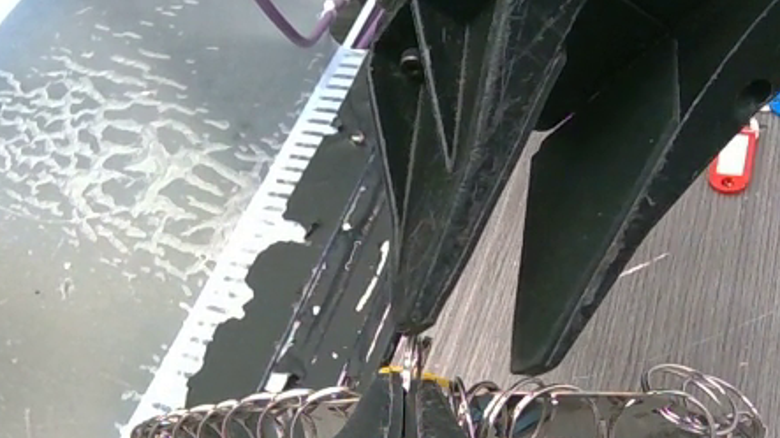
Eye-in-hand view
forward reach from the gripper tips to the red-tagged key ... 0.234 m.
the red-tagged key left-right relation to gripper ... Right.
